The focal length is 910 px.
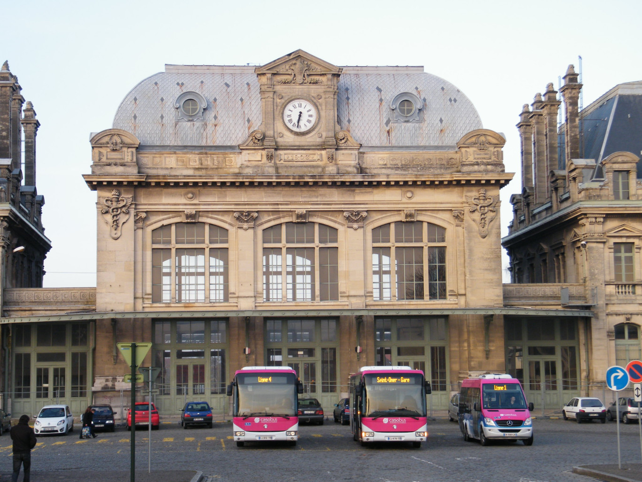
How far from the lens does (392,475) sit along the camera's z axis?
21.8 metres

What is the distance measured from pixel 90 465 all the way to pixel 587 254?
108 feet

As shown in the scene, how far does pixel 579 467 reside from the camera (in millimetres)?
22328

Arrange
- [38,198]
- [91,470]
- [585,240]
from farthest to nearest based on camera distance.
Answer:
[38,198]
[585,240]
[91,470]

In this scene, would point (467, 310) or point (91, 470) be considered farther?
point (467, 310)

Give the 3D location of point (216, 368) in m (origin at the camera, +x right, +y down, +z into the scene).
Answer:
(-5.55, 6.77, 48.44)

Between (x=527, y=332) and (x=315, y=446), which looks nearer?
(x=315, y=446)

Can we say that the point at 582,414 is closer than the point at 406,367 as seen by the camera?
No

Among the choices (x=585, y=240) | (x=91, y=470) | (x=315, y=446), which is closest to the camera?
(x=91, y=470)

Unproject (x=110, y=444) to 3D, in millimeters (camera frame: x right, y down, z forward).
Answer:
(-7818, 7556, 33938)

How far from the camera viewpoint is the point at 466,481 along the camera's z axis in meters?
20.4

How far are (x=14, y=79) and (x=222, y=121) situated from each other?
57.5 feet

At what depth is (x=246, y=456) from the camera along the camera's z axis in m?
27.6

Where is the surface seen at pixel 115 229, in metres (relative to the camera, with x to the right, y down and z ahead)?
(-10.76, -0.58, 47.78)

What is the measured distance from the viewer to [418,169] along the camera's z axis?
1949 inches

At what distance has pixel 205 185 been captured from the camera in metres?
48.5

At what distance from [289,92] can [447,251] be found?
1220 cm

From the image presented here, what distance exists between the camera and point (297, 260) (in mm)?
48781

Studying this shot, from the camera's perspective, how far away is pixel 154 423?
41781mm

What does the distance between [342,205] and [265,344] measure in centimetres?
852

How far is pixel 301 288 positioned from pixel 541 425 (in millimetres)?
14660

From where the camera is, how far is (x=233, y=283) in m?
48.2

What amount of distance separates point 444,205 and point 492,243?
3.29m
